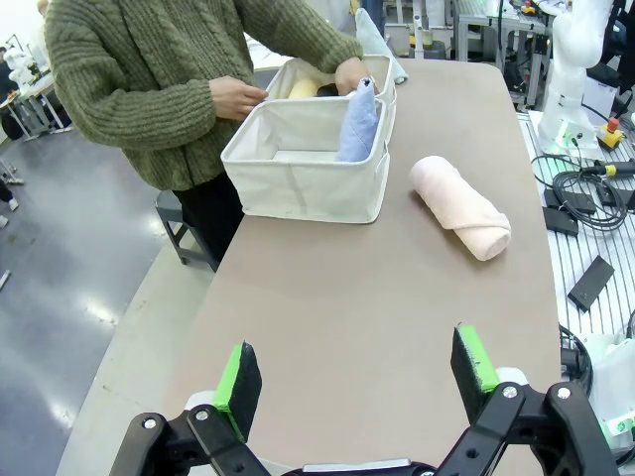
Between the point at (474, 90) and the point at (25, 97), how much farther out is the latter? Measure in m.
2.054 meters.
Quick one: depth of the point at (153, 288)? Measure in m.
1.784 meters.
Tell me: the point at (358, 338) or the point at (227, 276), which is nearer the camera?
The point at (358, 338).
